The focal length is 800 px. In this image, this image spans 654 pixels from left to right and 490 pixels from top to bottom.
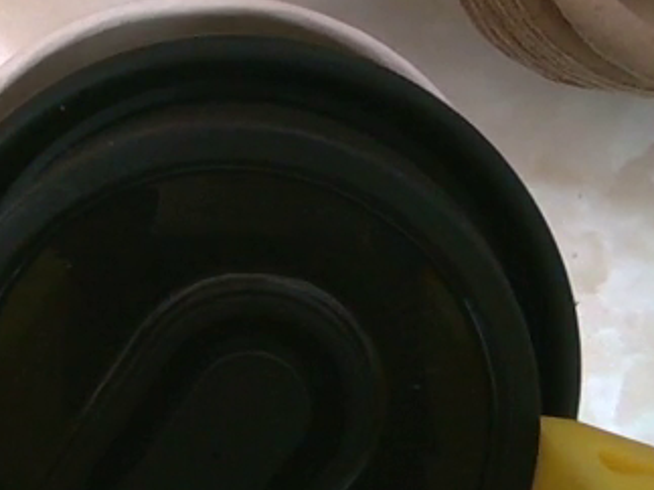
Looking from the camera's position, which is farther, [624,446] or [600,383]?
[600,383]

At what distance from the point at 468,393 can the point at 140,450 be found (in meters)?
0.037

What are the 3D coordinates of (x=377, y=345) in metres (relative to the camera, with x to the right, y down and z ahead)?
(0.005, 0.011, 0.090)

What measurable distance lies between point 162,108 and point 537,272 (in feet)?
0.159

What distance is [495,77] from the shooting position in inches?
8.65

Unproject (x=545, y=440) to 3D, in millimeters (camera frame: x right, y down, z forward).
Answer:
(23, 21, 93)

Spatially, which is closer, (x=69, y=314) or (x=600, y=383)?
(x=69, y=314)

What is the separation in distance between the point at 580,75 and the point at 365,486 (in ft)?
0.314

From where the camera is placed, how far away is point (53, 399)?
88 millimetres

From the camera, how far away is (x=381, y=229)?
0.283 ft

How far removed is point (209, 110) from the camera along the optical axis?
8.5 cm

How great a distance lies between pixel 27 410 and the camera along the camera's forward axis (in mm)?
87

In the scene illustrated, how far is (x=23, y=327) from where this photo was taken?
0.085 metres

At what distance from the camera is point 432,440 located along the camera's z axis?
3.68 inches

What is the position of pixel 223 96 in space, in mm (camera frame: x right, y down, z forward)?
(-12, -17, 92)

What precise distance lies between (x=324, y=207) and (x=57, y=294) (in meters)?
0.030

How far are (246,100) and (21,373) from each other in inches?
1.57

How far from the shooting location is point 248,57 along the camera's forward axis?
3.55 inches

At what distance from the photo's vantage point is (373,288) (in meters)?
0.088
